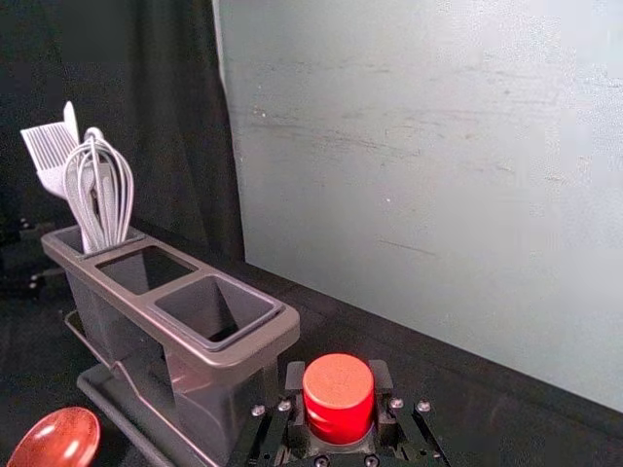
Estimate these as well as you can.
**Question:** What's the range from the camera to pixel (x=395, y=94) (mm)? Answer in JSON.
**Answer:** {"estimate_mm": 696}

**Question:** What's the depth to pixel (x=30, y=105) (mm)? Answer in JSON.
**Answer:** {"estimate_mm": 738}

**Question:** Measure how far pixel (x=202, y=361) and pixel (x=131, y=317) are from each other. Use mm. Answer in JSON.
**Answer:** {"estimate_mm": 71}

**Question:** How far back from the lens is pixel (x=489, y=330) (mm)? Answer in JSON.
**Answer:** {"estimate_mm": 748}

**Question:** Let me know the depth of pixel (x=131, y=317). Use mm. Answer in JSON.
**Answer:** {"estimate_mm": 228}

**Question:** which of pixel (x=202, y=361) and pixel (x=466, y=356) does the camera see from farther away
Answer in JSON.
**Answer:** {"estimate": "pixel (x=466, y=356)"}

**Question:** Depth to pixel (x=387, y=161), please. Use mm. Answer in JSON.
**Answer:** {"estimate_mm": 751}

